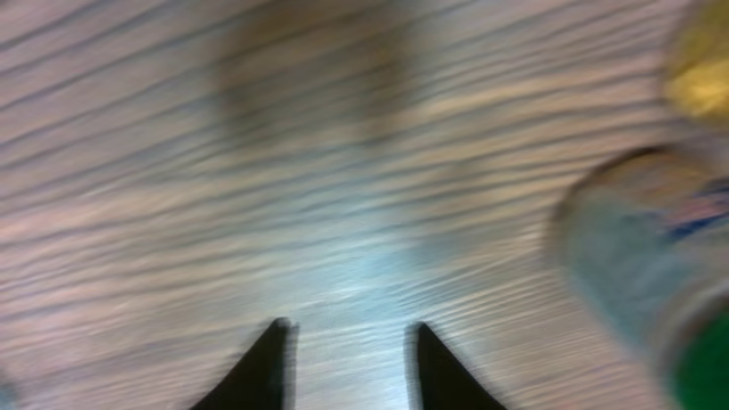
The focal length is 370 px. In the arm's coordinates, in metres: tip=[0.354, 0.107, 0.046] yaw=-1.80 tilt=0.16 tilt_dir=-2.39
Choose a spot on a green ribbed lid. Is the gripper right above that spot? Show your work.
Green ribbed lid: at (702, 371)
Spot straight below the gripper: (343, 229)
Gap right in the image: about 0.091 m
Gap up in the image: about -0.013 m
Image right, in the arm's axes = (cos(yaw), sin(yaw)) = (cos(-1.80), sin(-1.80)) = (-0.227, -0.974)
Image up, in the arm's axes = (-sin(yaw), cos(yaw)) = (0.974, -0.227)
Move = gap right * image right + gap up * image up = 0.091 * (-0.227, -0.974) + (-0.013) * (0.974, -0.227) = (-0.033, -0.086) m
Target = tip + move = (0.354, 0.107) + (-0.033, -0.086) = (0.321, 0.021) m
Distance to move = sqrt((-0.033)^2 + (-0.086)^2) = 0.092 m
Lined up (within 0.02 m)? 0.092 >= 0.02, so no
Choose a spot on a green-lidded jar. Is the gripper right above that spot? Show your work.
Green-lidded jar: at (641, 227)
Spot straight below the gripper: (343, 229)
Gap right in the image: about 0.097 m
Gap up in the image: about 0.010 m
Image right, in the arm's axes = (cos(yaw), sin(yaw)) = (cos(-1.80), sin(-1.80)) = (-0.227, -0.974)
Image up, in the arm's axes = (-sin(yaw), cos(yaw)) = (0.974, -0.227)
Move = gap right * image right + gap up * image up = 0.097 * (-0.227, -0.974) + 0.010 * (0.974, -0.227) = (-0.012, -0.097) m
Target = tip + move = (0.354, 0.107) + (-0.012, -0.097) = (0.342, 0.010) m
Distance to move = sqrt((-0.012)^2 + (-0.097)^2) = 0.098 m
Lined up (within 0.02 m)? 0.098 >= 0.02, so no
